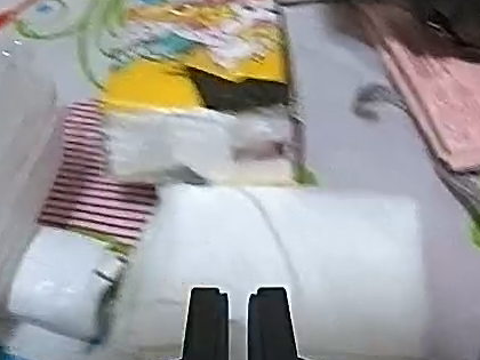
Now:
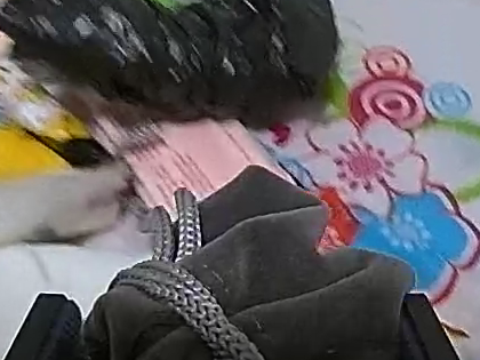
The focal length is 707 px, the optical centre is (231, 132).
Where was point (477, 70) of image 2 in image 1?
out of view
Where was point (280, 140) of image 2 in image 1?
out of view
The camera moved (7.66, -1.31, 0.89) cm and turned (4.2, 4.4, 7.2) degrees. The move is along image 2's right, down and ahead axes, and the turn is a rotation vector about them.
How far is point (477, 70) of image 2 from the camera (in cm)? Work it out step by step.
Match in image 1: out of view, so can't triangulate
Depth ≈ 24.7 cm
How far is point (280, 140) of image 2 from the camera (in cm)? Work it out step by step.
Match in image 1: out of view, so can't triangulate
Depth ≈ 22.7 cm
